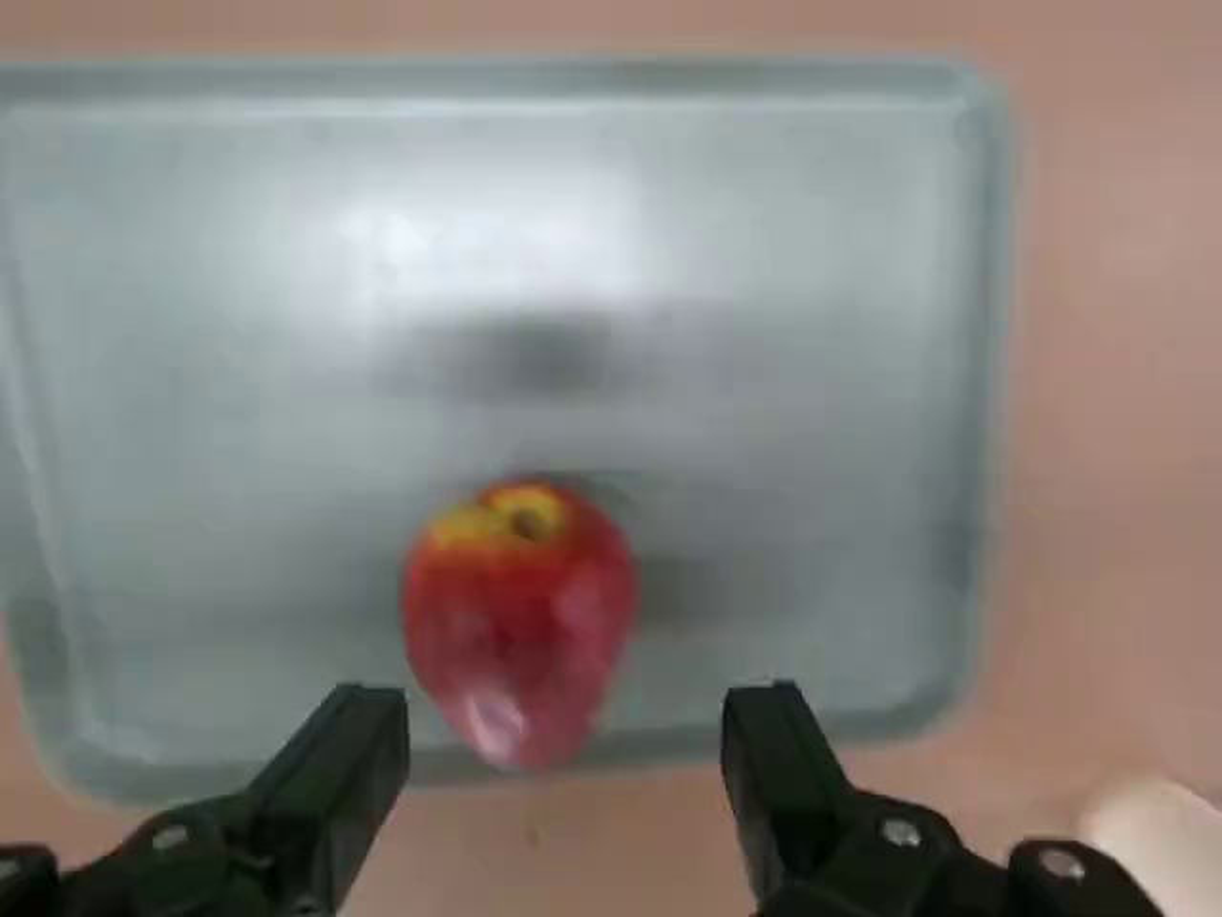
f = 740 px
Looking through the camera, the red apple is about 20.6 cm away.
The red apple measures 6.8 cm across.
